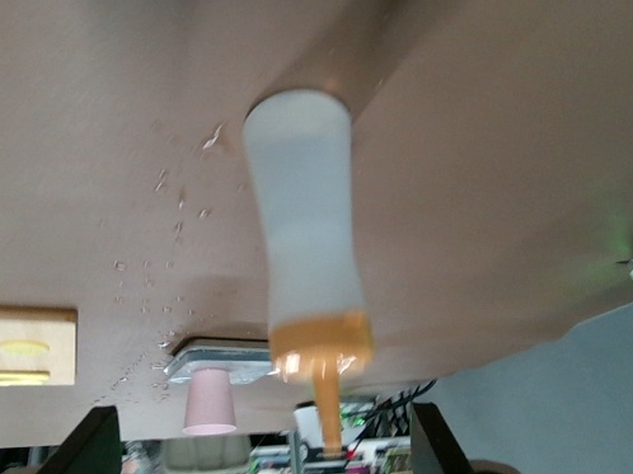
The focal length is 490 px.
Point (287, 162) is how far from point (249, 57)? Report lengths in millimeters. 62 mm
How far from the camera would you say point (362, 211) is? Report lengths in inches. Estimated at 17.4 in.
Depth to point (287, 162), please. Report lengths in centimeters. Roughly 28.4 cm.
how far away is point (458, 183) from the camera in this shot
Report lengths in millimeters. Close to 416 mm.
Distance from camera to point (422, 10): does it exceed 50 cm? no
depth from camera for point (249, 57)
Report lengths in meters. It's 0.272 m away.
